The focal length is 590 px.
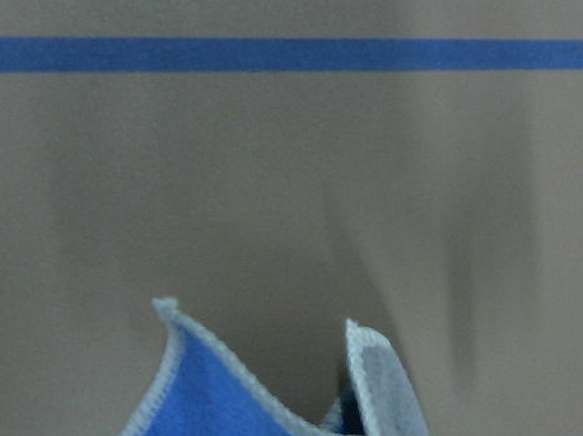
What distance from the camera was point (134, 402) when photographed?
187mm

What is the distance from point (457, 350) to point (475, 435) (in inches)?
1.27

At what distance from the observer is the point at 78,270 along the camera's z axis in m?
0.18

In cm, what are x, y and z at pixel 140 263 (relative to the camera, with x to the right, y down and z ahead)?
(-4.6, 1.4, 18.4)

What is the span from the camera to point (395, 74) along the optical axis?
193 mm

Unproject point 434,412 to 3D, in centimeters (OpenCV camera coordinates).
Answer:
(5.0, 6.8, 20.2)

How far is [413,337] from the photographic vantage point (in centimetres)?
19.9

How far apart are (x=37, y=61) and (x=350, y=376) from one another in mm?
137

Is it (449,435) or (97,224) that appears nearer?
(97,224)

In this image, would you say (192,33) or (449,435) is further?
(449,435)

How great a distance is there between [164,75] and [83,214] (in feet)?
0.16

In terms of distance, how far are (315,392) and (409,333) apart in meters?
0.04

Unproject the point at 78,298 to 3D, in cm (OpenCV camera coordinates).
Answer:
(-6.5, 2.5, 18.2)

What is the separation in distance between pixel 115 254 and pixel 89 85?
0.168 ft

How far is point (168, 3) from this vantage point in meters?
0.18

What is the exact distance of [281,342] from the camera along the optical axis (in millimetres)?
193

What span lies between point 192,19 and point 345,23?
0.157 feet

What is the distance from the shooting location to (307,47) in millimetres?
188

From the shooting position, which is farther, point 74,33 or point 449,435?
point 449,435

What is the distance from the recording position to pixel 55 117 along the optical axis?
0.585 ft

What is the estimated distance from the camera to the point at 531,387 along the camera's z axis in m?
0.21
